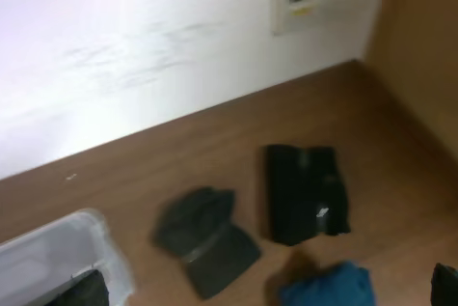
To point straight at the blue garment at (326, 302), the robot's hand shifts in its camera picture down.
Lining my fingers up with the blue garment at (326, 302) takes a sideways move of 90 mm to the right.
The side offset from the fingertips to the black garment at (307, 191) works out to 81 mm to the right.
In the pointing direction, the distance still to close between the jaws and the blue garment at (326, 302) is 225 mm.
The axial distance from the jaws to the black garment at (307, 191) is 382 mm.
